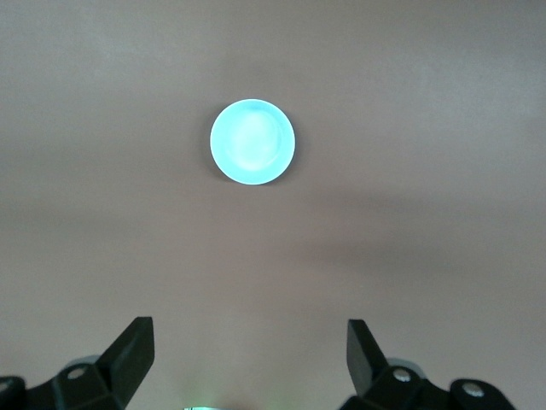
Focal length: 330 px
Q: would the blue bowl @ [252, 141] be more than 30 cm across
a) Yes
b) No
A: b
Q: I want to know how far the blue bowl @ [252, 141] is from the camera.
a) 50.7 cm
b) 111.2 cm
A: a
